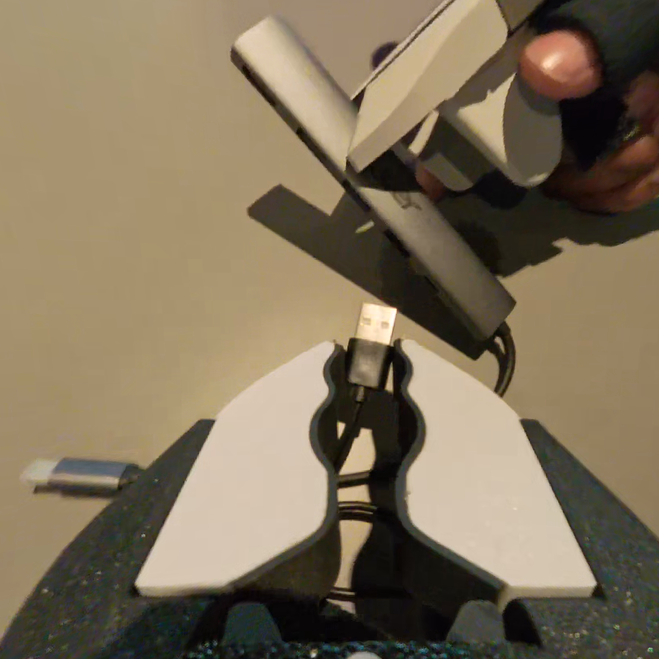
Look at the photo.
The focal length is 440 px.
<question>Which is nearer to the camera, would you say: pixel (168, 35) or the grey slim USB hub at (298, 111)?</question>
<answer>The grey slim USB hub at (298, 111), by the look of it.</answer>
<question>the depth at pixel (381, 243)?</question>
<answer>Approximately 19.6 cm.</answer>
<question>Distance of the beige table at (16, 201) relative to pixel (367, 299)?</question>
<answer>roughly 14.6 cm</answer>
<question>Of pixel (489, 122) and pixel (367, 299), which one is farther from the camera?</question>
<answer>pixel (367, 299)</answer>
<question>The beige table at (16, 201): less than 9 cm from camera? True or false?</question>
<answer>False</answer>
